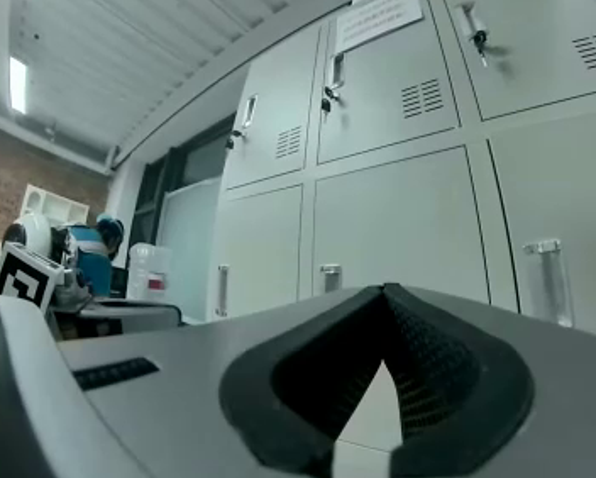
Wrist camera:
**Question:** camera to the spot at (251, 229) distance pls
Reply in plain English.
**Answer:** The spot at (251, 229) sits about 563 millimeters away.

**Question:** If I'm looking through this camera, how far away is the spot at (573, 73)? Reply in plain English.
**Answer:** It's about 159 millimeters away.

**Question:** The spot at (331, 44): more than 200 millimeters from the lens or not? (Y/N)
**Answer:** Y.

